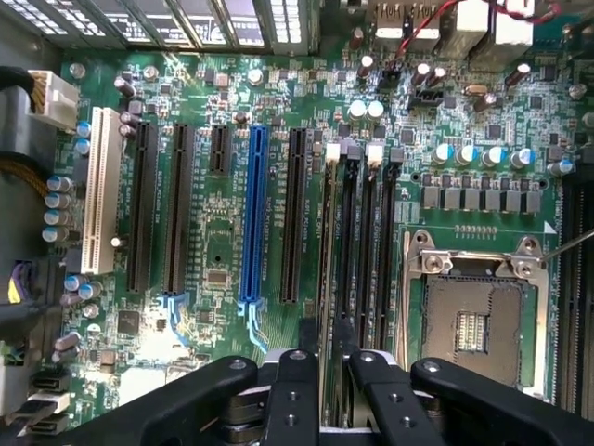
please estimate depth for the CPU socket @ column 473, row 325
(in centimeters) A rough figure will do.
That's 19 cm.
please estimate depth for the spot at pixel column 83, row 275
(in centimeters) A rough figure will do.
That's 19 cm.
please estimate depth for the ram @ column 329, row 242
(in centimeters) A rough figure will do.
That's 19 cm.
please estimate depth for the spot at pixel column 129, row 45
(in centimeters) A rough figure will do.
That's 20 cm.
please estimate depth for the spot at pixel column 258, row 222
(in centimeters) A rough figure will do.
That's 19 cm.
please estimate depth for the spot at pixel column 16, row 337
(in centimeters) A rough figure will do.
That's 14 cm.
